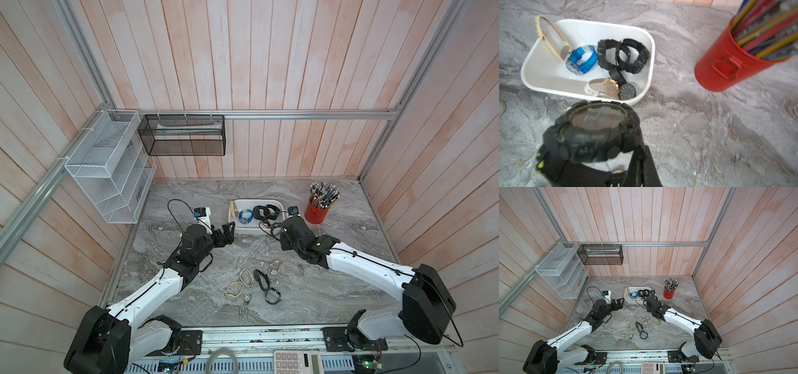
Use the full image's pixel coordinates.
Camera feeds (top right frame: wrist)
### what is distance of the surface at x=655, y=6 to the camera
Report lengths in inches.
14.2 in

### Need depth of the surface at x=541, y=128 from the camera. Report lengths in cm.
23.1 cm

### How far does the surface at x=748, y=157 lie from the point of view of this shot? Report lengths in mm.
210 mm

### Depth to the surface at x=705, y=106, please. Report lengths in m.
0.245 m

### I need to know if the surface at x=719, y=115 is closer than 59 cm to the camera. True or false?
true

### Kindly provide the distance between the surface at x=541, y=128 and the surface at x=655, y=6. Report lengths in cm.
46.1 cm

